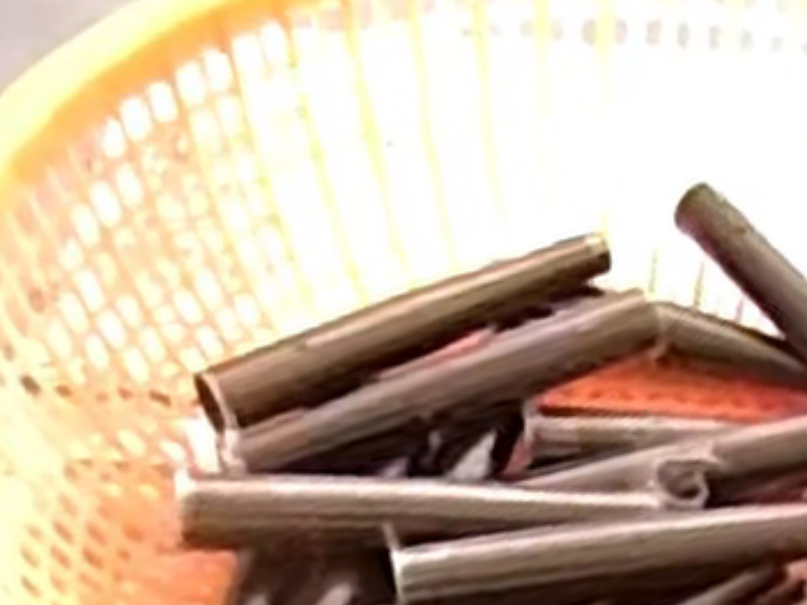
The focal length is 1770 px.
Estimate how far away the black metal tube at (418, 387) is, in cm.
56.6
